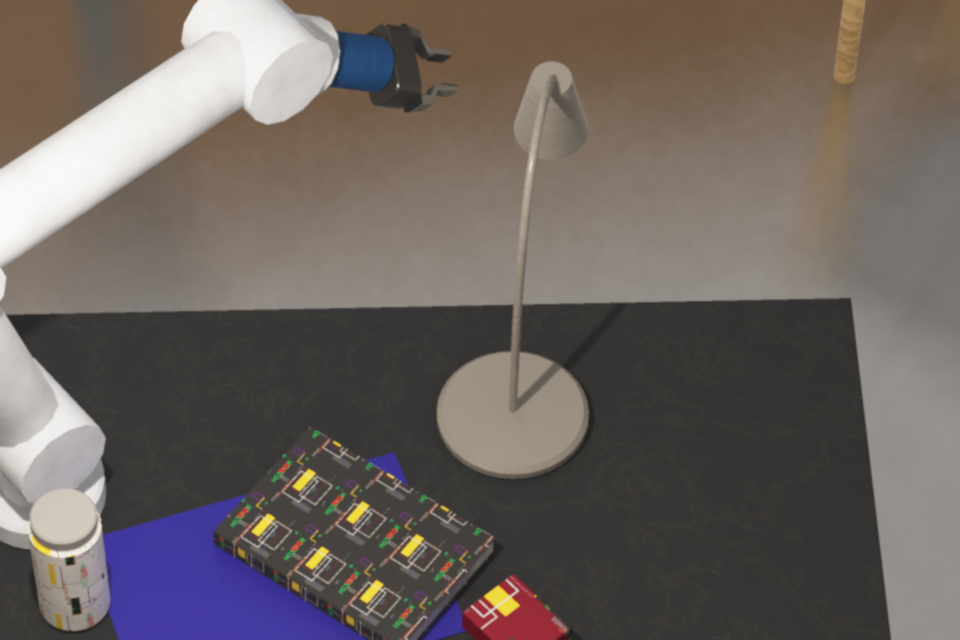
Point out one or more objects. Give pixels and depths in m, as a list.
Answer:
- book [354,541]: 3.684 m

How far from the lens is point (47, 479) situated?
11.884 feet

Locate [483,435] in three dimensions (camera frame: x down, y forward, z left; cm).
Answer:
(11.6, 377.1, -0.4)

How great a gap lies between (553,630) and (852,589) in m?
0.30

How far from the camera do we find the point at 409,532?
3.69 m

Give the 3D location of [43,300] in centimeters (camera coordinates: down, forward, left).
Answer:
(-2.5, 473.6, 54.9)

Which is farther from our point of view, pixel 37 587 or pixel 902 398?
pixel 902 398

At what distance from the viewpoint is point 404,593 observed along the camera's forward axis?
3.65 metres

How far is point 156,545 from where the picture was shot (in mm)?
3706

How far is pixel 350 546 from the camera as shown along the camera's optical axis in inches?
144.89

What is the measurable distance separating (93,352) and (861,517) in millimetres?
798

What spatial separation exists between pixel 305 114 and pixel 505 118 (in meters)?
0.26

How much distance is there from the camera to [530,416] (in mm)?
3786

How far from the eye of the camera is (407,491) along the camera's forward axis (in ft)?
12.21

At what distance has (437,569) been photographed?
3.67 metres

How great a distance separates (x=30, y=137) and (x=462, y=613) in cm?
148.1
